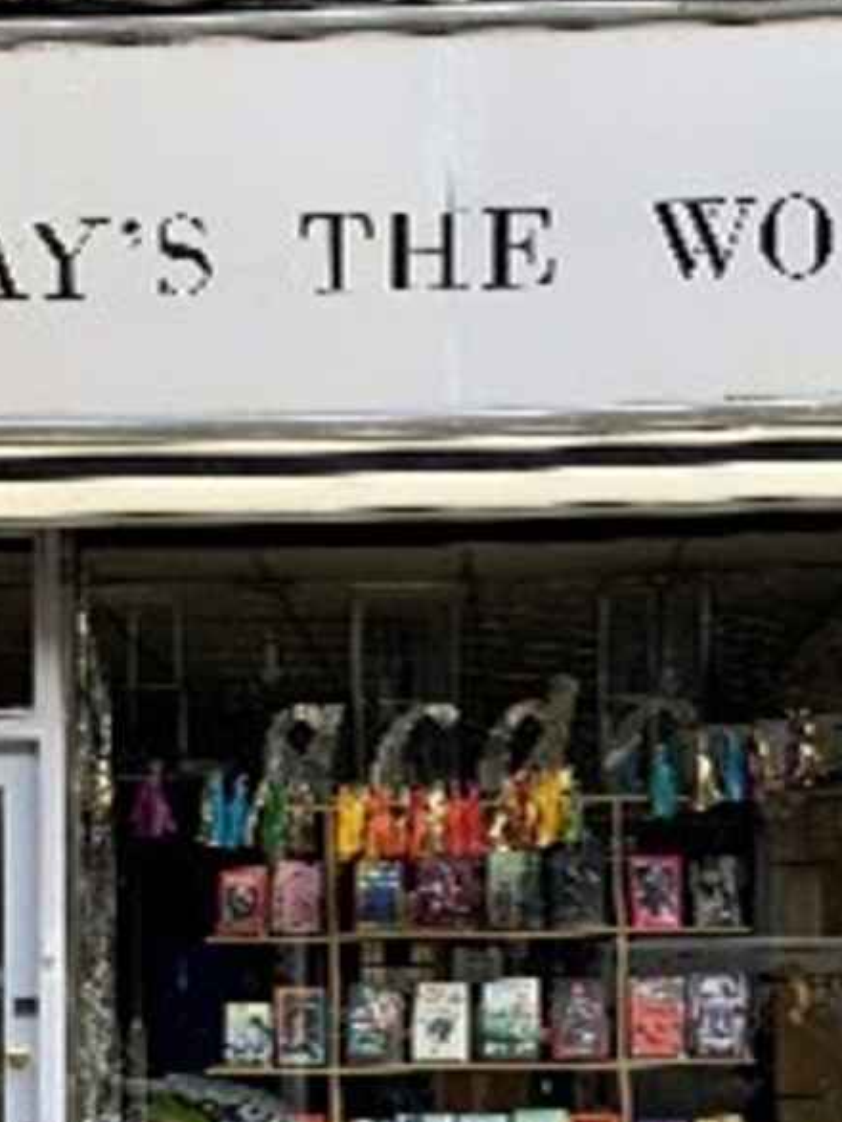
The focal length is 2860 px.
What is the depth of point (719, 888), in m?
8.109
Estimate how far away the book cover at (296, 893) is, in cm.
814.8
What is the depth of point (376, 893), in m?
8.172
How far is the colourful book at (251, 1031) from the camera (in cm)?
811.7
